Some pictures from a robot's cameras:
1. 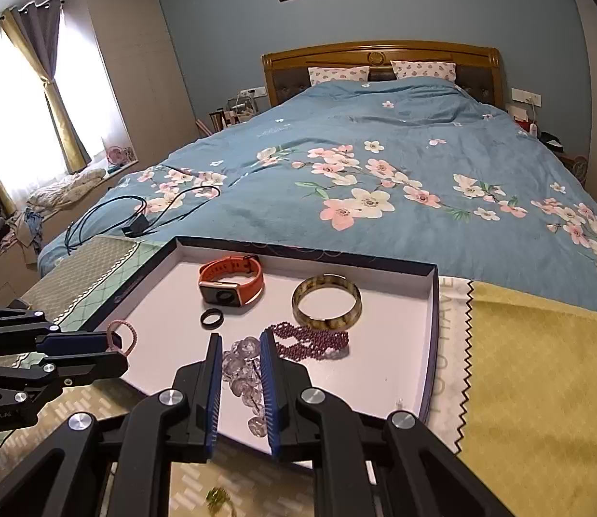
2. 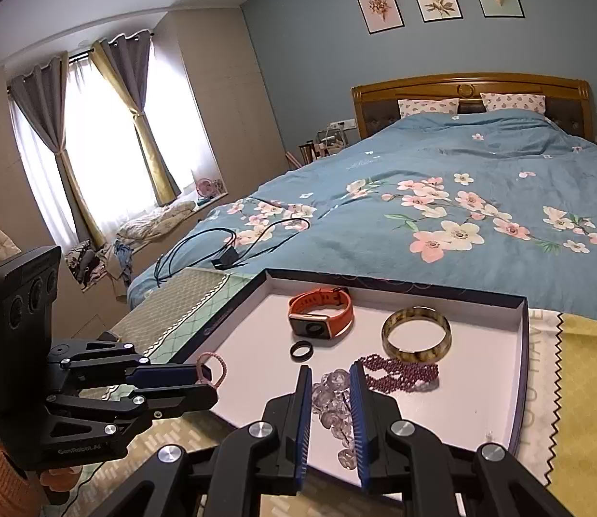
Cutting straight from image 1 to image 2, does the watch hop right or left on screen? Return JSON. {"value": "right"}
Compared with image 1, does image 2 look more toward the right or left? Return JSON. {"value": "left"}
